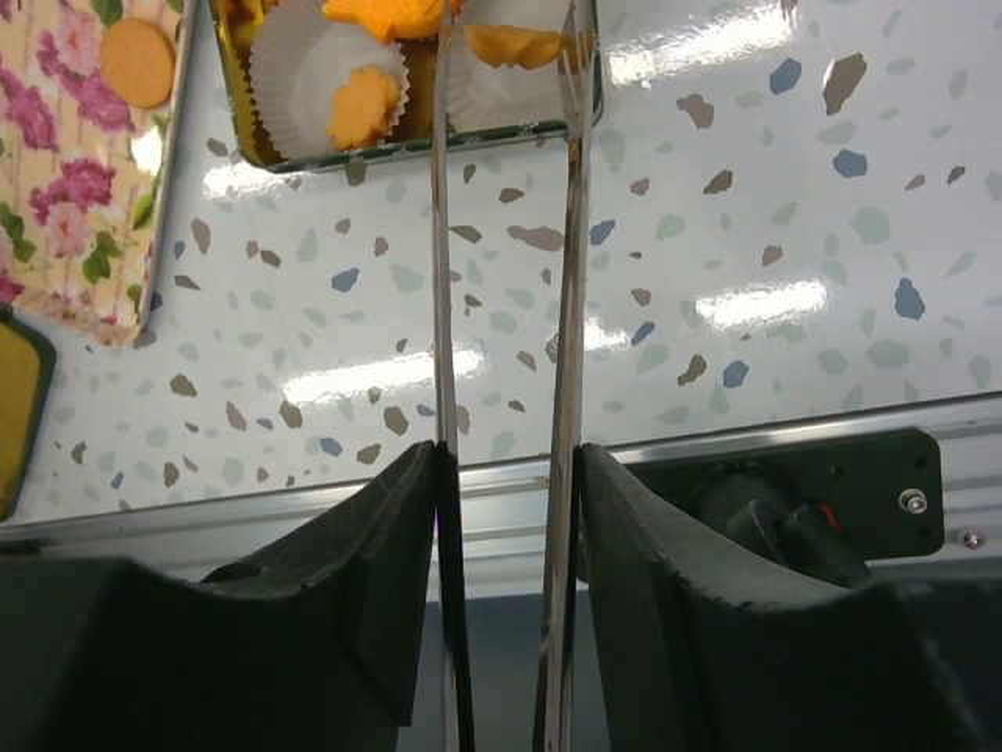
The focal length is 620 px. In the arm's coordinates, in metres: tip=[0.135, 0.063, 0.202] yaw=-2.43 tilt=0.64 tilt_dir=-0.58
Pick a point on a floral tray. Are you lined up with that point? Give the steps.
Floral tray: at (85, 157)
Spot straight below the gripper: (584, 324)
Error right in the image ≈ -0.295 m
Error up in the image ≈ 0.090 m
Image right, in the arm's axes = (cos(yaw), sin(yaw)) = (cos(-2.43), sin(-2.43)) = (-0.757, -0.653)
Image up, in the arm's axes = (-sin(yaw), cos(yaw)) = (0.653, -0.757)
Move = error right * image right + error up * image up = -0.295 * (-0.757, -0.653) + 0.090 * (0.653, -0.757) = (0.282, 0.125) m
New position = tip + move = (0.135, 0.063) + (0.282, 0.125) = (0.417, 0.188) m
Length of the move = sqrt(0.282^2 + 0.125^2) = 0.308 m
Lined up (within 0.02 m)? 0.308 >= 0.02, so no
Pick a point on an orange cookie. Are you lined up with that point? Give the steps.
Orange cookie: at (136, 54)
Spot straight below the gripper: (584, 324)
Error right in the image ≈ -0.243 m
Error up in the image ≈ 0.141 m
Image right, in the arm's axes = (cos(yaw), sin(yaw)) = (cos(-2.43), sin(-2.43)) = (-0.757, -0.653)
Image up, in the arm's axes = (-sin(yaw), cos(yaw)) = (0.653, -0.757)
Move = error right * image right + error up * image up = -0.243 * (-0.757, -0.653) + 0.141 * (0.653, -0.757) = (0.276, 0.052) m
New position = tip + move = (0.135, 0.063) + (0.276, 0.052) = (0.411, 0.115) m
Length of the move = sqrt(0.276^2 + 0.052^2) = 0.281 m
Lined up (within 0.02 m)? 0.281 >= 0.02, so no
